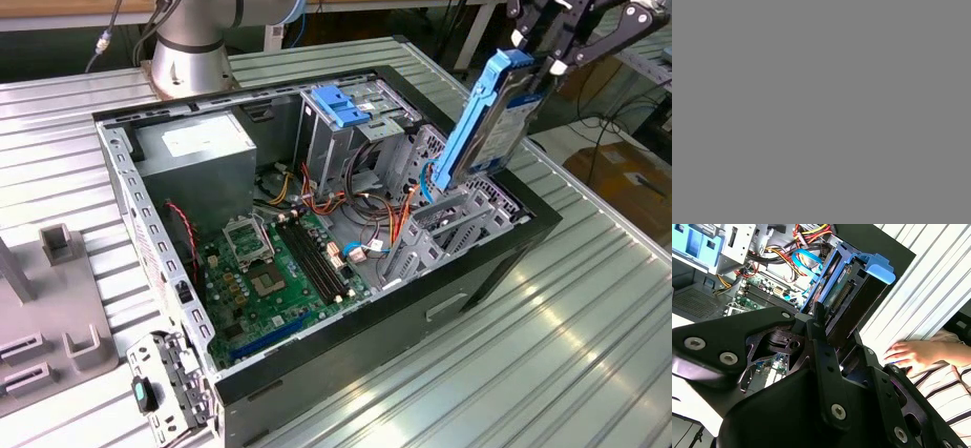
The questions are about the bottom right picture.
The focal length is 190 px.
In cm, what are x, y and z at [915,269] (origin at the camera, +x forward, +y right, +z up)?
(43.7, 22.5, 15.5)

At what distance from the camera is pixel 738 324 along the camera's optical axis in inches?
3.32

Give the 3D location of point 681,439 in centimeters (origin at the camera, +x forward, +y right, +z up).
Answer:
(122.9, -93.7, -70.4)

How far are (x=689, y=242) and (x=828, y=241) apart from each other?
0.198 metres

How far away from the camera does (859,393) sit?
0.087 meters

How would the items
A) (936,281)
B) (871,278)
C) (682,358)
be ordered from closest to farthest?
(682,358) → (871,278) → (936,281)

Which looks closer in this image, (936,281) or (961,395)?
(936,281)

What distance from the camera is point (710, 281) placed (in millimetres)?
446

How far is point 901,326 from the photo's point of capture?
20.03 inches

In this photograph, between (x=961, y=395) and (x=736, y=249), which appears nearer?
(x=736, y=249)

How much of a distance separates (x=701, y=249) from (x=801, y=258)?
166 mm

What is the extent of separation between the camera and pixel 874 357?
0.397 ft

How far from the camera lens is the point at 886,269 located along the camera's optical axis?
0.110 meters

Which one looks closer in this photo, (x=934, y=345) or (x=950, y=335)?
(x=934, y=345)

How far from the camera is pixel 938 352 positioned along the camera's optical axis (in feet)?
1.668

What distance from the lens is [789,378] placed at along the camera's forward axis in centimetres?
7.8

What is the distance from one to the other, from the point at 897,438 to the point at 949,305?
52.4cm

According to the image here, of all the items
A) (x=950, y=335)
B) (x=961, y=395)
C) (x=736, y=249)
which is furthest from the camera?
(x=950, y=335)

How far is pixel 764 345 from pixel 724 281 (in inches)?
13.85

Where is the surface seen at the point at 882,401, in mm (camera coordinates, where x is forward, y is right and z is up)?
(81, 27, -29)

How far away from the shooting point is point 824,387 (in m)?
0.072

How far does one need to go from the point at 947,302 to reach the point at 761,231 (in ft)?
1.541

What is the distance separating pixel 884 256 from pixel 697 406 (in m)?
0.275
